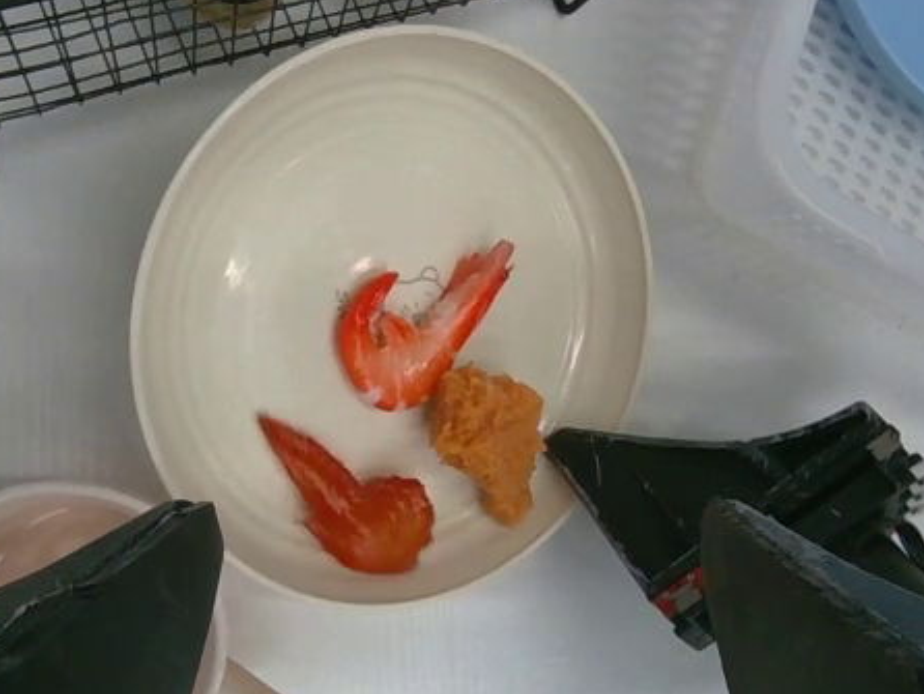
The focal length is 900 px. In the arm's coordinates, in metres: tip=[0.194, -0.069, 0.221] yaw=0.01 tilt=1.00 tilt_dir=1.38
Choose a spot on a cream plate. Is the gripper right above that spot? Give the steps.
Cream plate: pixel (407, 148)
Where the gripper would land: (303, 506)
Offset right in the image ≈ 0.037 m
Offset up in the image ≈ 0.144 m
Image right, in the arm's axes = (cos(yaw), sin(yaw)) = (cos(0.01), sin(0.01)) = (1.000, 0.010)
Image up, in the arm's axes = (-sin(yaw), cos(yaw)) = (-0.010, 1.000)
Move = offset right · image right + offset up · image up = 0.037 · (1.000, 0.010) + 0.144 · (-0.010, 1.000) = (0.036, 0.144) m
Target = tip + move = (0.194, -0.069) + (0.036, 0.144) = (0.230, 0.075) m
Length of the move = √(0.036² + 0.144²) = 0.148 m
Lined up (within 0.02 m)? 0.148 ≥ 0.02, so no
